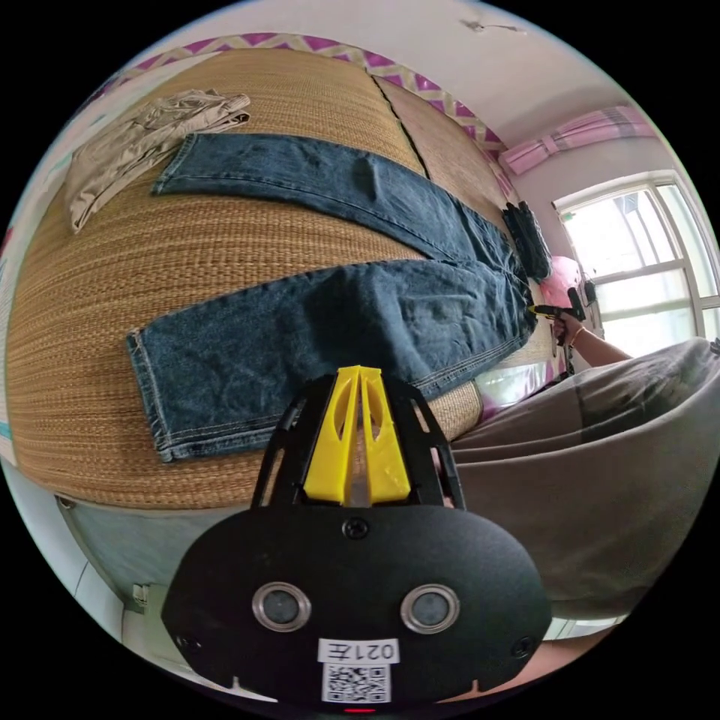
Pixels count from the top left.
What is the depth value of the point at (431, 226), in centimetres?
Roughly 37.6 centimetres
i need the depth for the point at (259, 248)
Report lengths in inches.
Roughly 8.4 inches
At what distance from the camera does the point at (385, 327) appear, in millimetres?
Roughly 266 millimetres
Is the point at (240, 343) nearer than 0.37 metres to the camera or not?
Yes
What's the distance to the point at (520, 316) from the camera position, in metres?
Roughly 0.534 metres
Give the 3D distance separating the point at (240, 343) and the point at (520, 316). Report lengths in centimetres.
Roughly 71.5 centimetres
